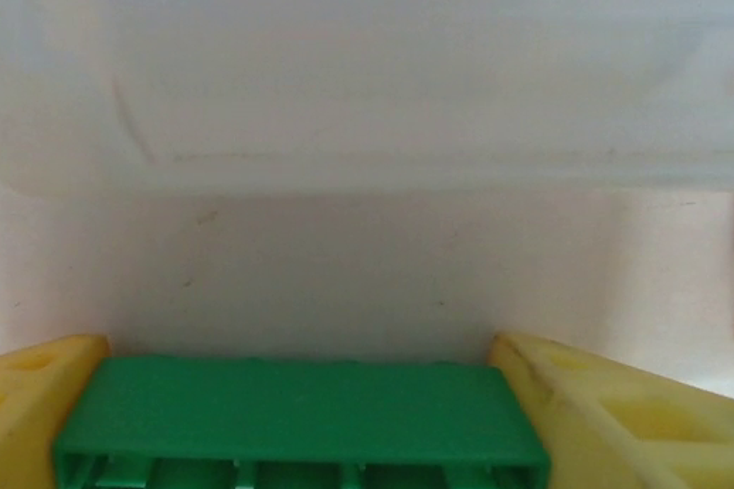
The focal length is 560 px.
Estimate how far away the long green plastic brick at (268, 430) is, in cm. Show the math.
True size ≈ 6.3 cm
Endpoints: (63, 430), (532, 430)
Size in pixels = 532 − 63 = 469 px
Distance = focal length × true size / size in pixels = 560 × 6.3 / 469 = 7.5 cm
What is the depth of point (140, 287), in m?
0.091
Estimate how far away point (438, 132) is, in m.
0.083
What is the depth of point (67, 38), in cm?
8.0
